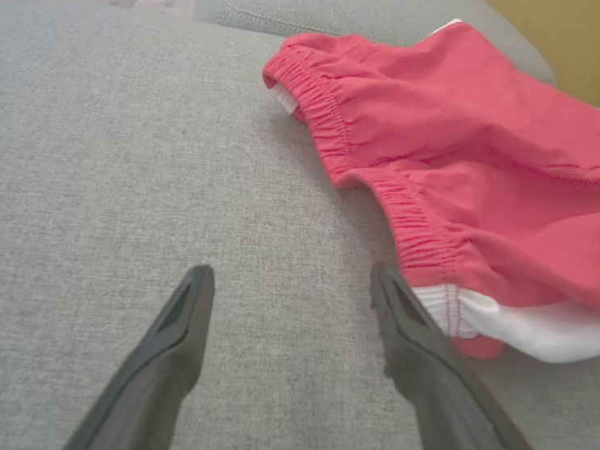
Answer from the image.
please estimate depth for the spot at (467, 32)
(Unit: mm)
306 mm
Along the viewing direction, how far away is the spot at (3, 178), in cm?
16.8 cm
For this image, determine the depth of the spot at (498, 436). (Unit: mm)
60 mm
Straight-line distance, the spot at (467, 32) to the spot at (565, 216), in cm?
16.9 cm
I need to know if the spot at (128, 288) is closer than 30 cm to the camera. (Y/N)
Y
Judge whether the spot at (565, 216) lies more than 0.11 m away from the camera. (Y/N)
Y
